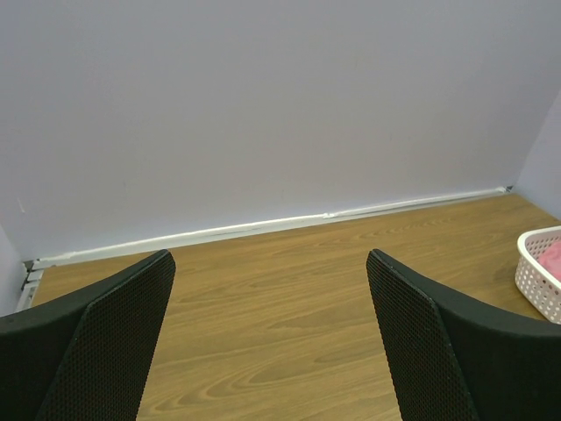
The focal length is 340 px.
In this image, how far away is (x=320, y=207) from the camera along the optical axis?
78.8 centimetres

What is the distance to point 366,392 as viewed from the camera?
44.8 centimetres

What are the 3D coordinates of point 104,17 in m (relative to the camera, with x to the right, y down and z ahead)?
(-0.248, -0.274, 0.472)

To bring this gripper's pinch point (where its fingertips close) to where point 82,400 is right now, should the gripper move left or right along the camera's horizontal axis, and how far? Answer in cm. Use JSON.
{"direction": "left", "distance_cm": 4.3}

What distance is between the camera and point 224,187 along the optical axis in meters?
0.684

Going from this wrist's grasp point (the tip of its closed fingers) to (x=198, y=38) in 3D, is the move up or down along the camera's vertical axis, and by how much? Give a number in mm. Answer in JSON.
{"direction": "up", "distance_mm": 287}

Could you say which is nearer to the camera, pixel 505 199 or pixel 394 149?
pixel 394 149

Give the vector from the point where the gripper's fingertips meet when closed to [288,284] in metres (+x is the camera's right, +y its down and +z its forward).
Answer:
(0.016, 0.105, 0.453)

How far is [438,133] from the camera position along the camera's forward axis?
0.764 metres

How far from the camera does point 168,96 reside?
21.90 inches

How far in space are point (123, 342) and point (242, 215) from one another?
0.635 metres

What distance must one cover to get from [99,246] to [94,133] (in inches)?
9.28

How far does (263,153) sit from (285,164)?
5.5 centimetres

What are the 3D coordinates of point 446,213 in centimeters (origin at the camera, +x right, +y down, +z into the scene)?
(38.6, -0.5, 80.6)

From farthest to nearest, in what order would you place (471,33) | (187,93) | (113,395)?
(471,33) > (187,93) > (113,395)

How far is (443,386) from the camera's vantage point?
0.080 metres

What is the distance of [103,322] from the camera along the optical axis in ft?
0.303

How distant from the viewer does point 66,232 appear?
0.639 m

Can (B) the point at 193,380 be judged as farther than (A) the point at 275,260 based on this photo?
No

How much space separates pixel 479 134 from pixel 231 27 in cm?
61.5

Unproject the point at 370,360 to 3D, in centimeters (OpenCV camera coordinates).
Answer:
(12.4, 20.6, 48.6)

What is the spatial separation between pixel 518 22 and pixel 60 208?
0.931 m

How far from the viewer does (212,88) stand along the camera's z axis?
1.864 feet

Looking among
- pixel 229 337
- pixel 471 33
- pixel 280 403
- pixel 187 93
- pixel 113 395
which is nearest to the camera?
pixel 113 395

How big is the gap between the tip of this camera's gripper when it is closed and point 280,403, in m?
0.360

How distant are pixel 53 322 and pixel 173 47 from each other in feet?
1.760

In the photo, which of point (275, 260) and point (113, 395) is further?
point (275, 260)
